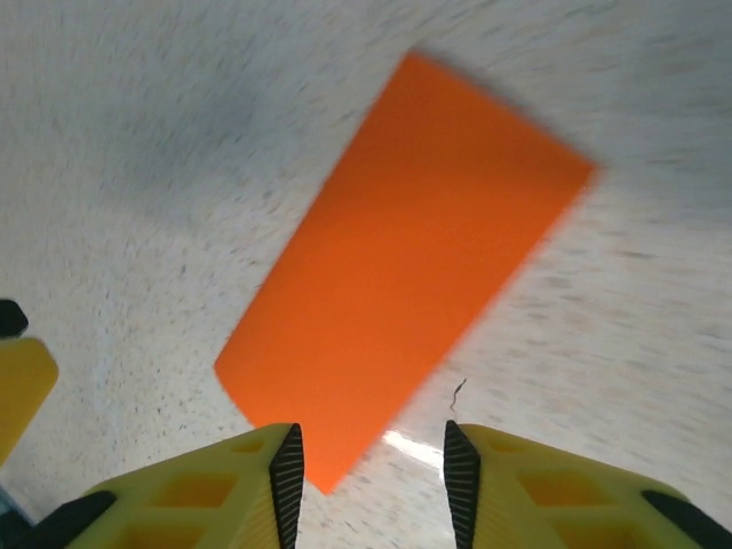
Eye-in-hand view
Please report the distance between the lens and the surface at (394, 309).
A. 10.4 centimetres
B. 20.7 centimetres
B
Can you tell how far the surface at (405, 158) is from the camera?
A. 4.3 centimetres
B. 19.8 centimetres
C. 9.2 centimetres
B
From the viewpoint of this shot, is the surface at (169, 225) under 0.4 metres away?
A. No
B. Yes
B
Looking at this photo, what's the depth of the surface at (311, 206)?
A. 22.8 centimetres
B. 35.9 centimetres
A
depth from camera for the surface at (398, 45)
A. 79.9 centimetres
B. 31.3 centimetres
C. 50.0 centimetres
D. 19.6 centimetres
D
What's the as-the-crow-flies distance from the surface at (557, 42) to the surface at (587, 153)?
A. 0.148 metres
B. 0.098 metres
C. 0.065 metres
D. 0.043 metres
D
